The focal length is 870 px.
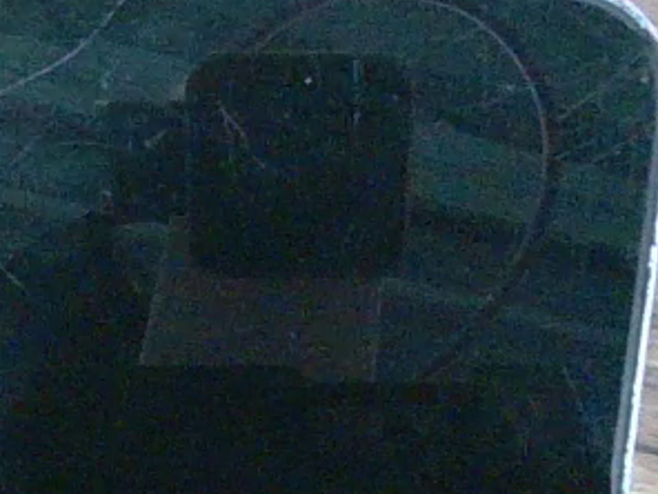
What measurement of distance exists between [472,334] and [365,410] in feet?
0.04

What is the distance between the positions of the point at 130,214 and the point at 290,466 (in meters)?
0.03

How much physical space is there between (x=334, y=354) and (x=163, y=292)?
0.70 inches

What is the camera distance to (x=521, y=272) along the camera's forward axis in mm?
86

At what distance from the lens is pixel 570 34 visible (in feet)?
0.28

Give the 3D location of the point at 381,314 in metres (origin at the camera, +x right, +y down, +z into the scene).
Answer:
(0.005, 0.007, 0.085)

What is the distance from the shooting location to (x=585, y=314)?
8.8cm

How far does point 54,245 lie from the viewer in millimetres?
81

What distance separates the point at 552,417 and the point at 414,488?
0.051 ft

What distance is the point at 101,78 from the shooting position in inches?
3.19

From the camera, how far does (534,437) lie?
0.289 ft

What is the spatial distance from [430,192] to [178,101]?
0.03m

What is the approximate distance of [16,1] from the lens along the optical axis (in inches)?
3.14

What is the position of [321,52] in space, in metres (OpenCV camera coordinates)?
(-0.001, -0.018, 0.083)

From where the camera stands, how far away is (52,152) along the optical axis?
0.08m

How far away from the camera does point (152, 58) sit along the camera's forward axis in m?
0.08

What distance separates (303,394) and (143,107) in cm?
3.2

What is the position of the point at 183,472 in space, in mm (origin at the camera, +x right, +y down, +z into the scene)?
(-14, 22, 84)
